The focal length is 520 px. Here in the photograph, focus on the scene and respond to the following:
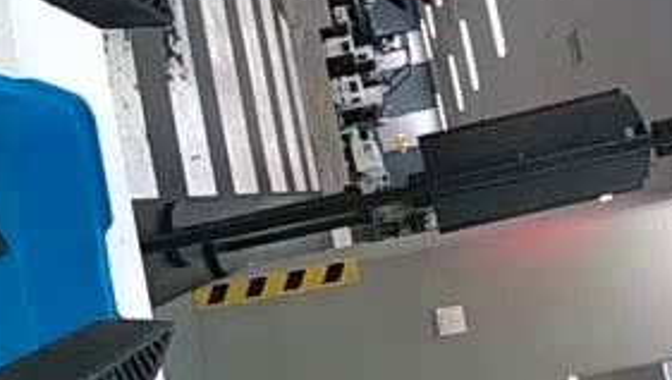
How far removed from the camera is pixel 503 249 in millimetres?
2348

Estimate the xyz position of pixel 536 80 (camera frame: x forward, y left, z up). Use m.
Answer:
(5.575, -2.219, 1.217)

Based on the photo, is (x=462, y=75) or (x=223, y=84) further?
(x=462, y=75)

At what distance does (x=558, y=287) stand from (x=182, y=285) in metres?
1.721

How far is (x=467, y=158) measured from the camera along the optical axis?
5.489ft

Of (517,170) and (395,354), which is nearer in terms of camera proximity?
(517,170)

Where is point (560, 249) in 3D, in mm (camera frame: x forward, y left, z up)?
(2311, -1019, -271)

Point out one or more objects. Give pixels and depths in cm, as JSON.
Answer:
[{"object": "tray", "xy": [51, 182], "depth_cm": 46.5}]

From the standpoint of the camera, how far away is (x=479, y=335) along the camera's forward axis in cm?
236.1

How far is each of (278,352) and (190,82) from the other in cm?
160.1

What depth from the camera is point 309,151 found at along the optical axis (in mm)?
6590

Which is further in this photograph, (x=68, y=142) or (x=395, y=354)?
(x=395, y=354)

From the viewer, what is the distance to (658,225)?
7.380 ft

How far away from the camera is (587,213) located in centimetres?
237.1

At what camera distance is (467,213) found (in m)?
1.736

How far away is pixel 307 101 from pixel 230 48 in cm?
328.8

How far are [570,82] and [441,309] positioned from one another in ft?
10.135

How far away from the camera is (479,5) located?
24.526ft
